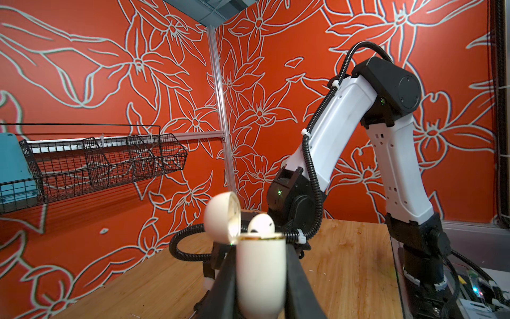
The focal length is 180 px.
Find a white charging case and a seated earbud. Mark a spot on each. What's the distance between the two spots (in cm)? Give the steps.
White charging case: pixel (260, 276), depth: about 6.8 cm
Seated earbud: pixel (260, 225), depth: about 7.9 cm
Offset across the image: about 1.4 cm
Depth offset = 7.9 - 6.8 = 1.1 cm
Total distance = sqrt(offset across the image^2 + depth offset^2) = sqrt(1.4^2 + 1.1^2) = 1.8 cm
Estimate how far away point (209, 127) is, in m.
0.953
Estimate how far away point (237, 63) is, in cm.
93.6
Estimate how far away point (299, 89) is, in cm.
78.8
